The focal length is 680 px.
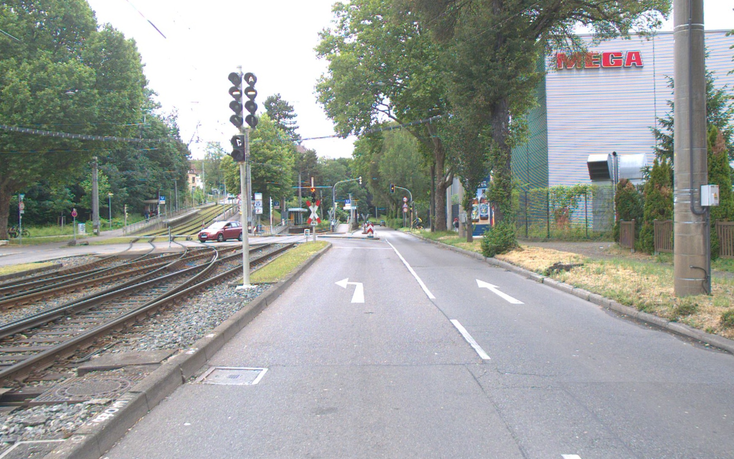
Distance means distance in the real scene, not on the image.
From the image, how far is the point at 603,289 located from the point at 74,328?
951 centimetres

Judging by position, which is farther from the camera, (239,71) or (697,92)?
(239,71)

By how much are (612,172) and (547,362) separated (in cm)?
3103

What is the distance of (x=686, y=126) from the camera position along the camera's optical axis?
11.2m

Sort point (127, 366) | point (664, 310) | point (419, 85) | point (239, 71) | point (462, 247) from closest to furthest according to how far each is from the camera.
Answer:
point (127, 366) → point (664, 310) → point (239, 71) → point (462, 247) → point (419, 85)

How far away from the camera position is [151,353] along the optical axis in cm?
730

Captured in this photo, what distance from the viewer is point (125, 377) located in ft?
20.7

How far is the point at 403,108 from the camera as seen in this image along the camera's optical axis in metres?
54.2

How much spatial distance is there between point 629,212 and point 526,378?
69.7ft

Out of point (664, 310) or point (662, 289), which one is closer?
point (664, 310)

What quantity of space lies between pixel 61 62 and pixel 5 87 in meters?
5.48

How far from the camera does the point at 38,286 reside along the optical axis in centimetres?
1766

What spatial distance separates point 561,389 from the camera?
6.36 meters

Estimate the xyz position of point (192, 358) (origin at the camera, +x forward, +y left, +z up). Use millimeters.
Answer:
(6854, 1752, -1232)

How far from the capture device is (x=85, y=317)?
11577mm

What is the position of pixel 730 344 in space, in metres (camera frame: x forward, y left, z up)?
(8.13, -4.34, -1.30)

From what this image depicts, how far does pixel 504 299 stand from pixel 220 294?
18.8ft

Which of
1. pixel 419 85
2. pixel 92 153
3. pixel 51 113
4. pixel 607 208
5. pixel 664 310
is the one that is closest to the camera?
pixel 664 310

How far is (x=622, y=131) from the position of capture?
44.7 m

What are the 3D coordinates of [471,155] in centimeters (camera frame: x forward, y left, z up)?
(3337, -511, 348)

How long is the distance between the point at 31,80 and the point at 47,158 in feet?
27.7

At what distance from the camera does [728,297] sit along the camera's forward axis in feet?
35.0

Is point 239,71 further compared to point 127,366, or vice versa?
point 239,71
